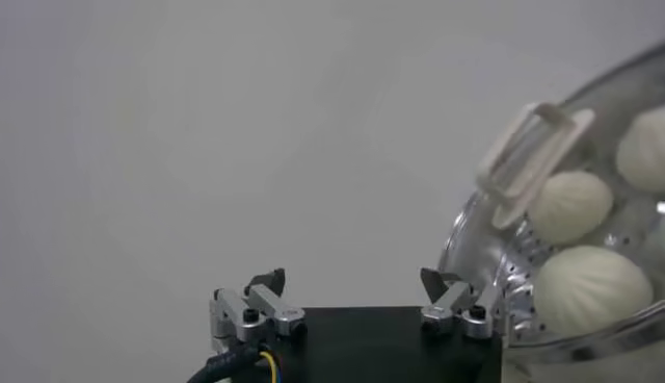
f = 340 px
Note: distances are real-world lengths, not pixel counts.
**what is distance between the point at (x=224, y=103) and the point at (x=444, y=323)
Reply in plain English.**
Around 53.0 centimetres, point to point.

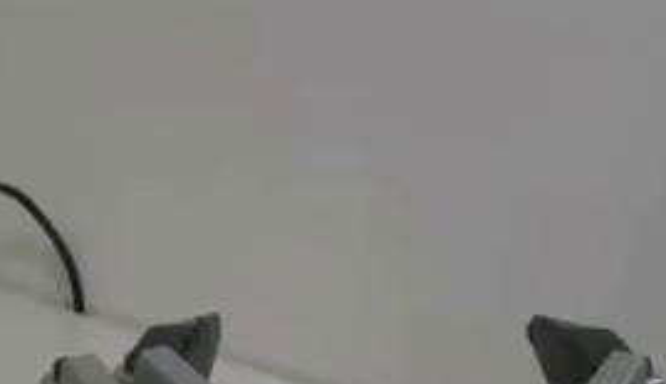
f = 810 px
**what is distance between the point at (x=115, y=95) and the point at (x=516, y=115)
Reply in plain English.**
Around 27.8 centimetres, point to point.

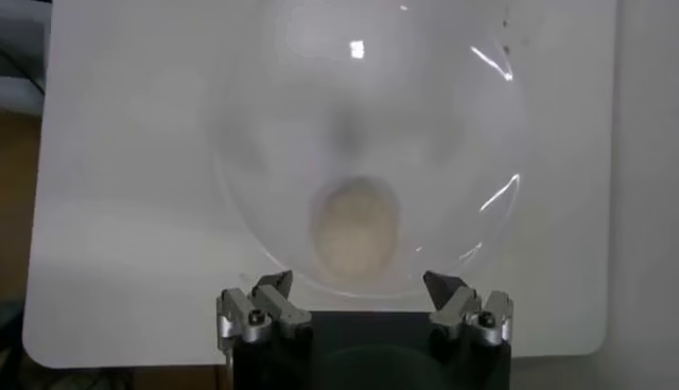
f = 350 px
**what is distance between the point at (x=87, y=225) and the point at (x=382, y=194)
Reply in plain English.**
Around 27.5 centimetres, point to point.

